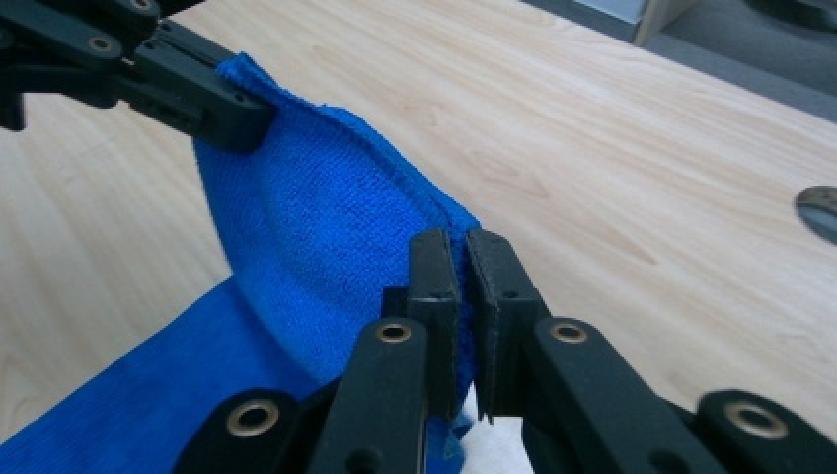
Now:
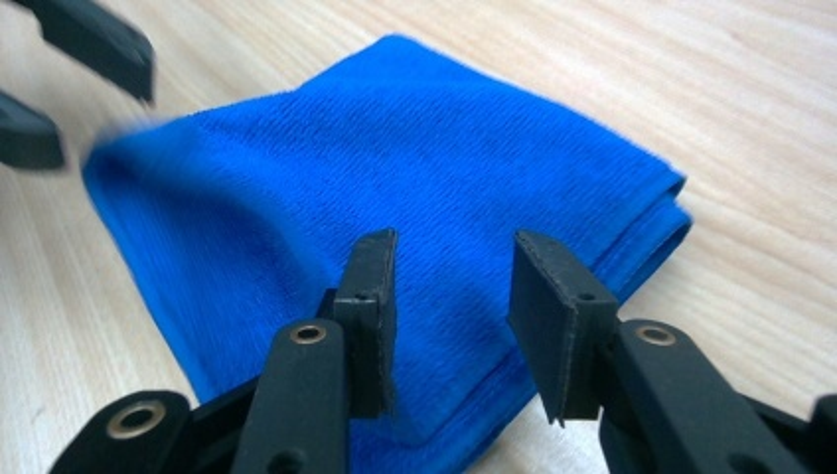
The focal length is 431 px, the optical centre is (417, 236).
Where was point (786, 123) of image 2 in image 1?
hidden
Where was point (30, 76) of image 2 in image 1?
out of view
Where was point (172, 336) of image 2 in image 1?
out of view
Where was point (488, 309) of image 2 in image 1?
out of view
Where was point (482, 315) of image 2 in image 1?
out of view
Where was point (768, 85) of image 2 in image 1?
hidden
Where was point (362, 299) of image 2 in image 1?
on the gripper
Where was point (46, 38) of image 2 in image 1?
out of view
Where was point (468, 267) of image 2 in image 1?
out of view
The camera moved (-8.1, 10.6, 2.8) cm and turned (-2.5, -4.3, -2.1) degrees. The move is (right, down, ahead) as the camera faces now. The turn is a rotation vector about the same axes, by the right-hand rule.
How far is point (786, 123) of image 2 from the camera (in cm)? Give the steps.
Match in image 1: hidden, so can't triangulate
Depth ≈ 17.7 cm
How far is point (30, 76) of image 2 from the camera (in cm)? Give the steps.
Match in image 1: out of view, so can't triangulate
Depth ≈ 24.8 cm
